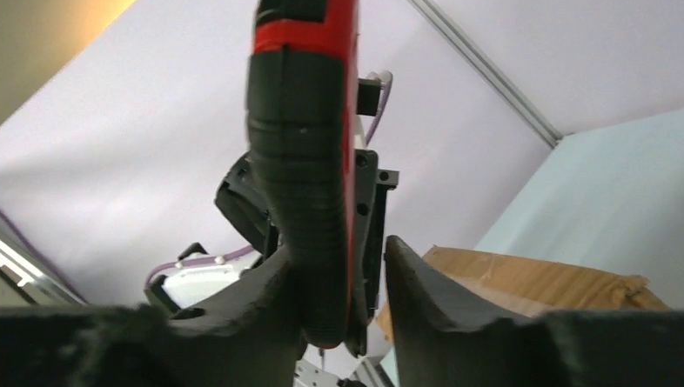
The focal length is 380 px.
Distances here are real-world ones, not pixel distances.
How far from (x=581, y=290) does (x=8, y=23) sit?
2045 mm

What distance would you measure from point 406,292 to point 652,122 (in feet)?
2.722

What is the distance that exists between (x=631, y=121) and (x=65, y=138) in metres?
1.155

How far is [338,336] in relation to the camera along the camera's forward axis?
0.126m

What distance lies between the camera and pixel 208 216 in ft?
2.711

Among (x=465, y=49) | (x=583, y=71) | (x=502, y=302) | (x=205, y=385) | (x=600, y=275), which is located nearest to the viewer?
(x=205, y=385)

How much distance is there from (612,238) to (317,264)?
61.7 cm

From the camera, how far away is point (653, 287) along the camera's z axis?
444mm

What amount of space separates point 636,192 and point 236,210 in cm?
62.0

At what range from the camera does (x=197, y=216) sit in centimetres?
82.2

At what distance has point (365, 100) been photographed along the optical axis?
25.3 centimetres

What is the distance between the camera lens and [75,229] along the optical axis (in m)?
0.775

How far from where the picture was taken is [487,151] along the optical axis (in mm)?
948

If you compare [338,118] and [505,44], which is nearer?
[338,118]

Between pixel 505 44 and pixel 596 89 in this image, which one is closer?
pixel 596 89

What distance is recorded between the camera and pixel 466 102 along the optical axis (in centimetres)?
94.1

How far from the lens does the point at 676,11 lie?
54.9 centimetres

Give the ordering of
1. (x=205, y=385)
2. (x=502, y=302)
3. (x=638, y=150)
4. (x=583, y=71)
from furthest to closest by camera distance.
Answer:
(x=583, y=71), (x=638, y=150), (x=502, y=302), (x=205, y=385)

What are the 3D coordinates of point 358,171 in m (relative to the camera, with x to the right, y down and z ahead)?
(0.009, -0.012, 0.216)

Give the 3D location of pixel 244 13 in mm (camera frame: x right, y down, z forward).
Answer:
(-222, -409, 855)

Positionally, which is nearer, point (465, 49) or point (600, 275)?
point (600, 275)

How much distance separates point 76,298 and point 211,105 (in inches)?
19.12

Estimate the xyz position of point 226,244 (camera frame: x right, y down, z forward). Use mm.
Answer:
(-255, 114, 830)
